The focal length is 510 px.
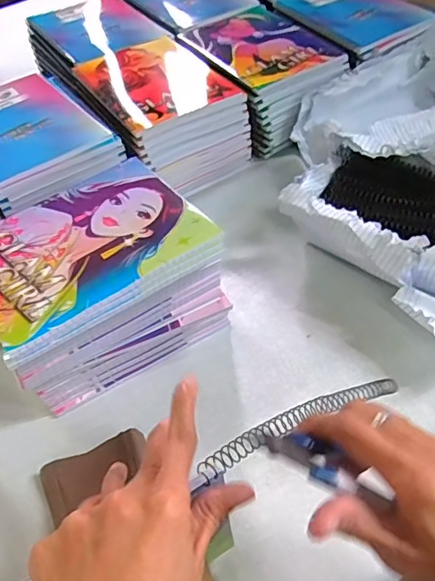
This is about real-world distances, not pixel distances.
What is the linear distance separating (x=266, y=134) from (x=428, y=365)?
1.126ft

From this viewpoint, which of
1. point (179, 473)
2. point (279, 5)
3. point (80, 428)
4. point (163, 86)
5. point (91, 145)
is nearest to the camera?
point (179, 473)

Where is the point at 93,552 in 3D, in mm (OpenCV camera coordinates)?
(-54, 115, 218)

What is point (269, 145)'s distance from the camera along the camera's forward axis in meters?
0.654

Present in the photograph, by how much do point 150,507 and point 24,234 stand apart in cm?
30.7

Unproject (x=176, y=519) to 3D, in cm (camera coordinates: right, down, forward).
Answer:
(-1.8, 10.5, 22.7)

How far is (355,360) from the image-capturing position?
50.0 cm

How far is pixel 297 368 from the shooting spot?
19.77 inches

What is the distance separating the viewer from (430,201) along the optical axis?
0.542 meters

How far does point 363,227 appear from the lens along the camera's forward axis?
19.64 inches

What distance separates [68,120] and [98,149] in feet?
0.212

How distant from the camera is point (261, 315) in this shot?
55.0 cm

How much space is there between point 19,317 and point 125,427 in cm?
13.5

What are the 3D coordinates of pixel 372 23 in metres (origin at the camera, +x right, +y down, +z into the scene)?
(0.225, -0.385, 0.757)

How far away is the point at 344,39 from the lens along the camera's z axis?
0.733 m

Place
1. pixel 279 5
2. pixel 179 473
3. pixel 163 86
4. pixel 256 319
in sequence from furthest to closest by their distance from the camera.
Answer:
pixel 279 5
pixel 163 86
pixel 256 319
pixel 179 473

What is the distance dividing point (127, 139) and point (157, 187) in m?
0.162

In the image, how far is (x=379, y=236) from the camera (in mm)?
492

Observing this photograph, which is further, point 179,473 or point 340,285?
point 340,285

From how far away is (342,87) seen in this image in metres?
0.706

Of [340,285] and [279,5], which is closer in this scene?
[340,285]

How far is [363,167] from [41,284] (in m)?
0.367

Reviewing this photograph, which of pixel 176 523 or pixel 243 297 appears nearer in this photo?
pixel 176 523
